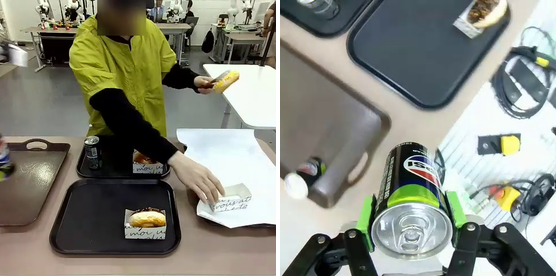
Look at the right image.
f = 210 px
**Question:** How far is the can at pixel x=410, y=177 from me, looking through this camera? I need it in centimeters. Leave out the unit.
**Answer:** 13.2

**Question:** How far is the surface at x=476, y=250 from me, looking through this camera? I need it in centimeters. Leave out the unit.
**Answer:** 8.3

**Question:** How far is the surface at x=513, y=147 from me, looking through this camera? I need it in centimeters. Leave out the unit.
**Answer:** 60.7

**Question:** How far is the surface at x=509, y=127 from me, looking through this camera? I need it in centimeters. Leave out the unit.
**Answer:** 63.2

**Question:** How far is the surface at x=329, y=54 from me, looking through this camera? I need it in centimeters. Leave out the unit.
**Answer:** 39.9

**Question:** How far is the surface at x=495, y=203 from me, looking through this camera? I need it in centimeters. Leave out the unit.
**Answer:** 66.4

